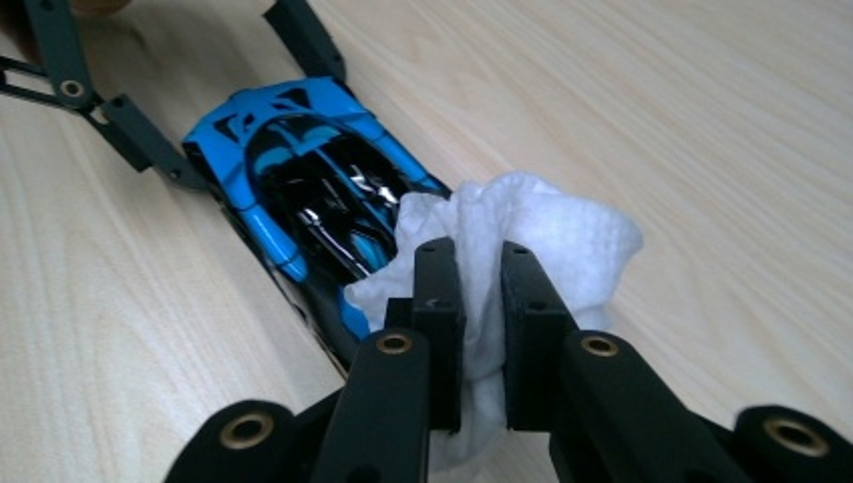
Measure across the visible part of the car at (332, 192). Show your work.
True span ≈ 6.4 cm
Opposite edges: (257, 256), (396, 140)
Span in pixels = √((396 − 257)² + (256 − 140)²) = 181 px
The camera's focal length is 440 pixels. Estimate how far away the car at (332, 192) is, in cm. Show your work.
Distance = focal length × true span / span in pixels = 440 × 6.4 / 181 = 15.6 cm
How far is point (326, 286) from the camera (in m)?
0.131
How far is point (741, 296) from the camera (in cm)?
16.4
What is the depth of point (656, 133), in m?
0.209
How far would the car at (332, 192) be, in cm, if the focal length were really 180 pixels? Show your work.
Distance = focal length × true span / span in pixels = 180 × 6.4 / 181 = 6.4 cm
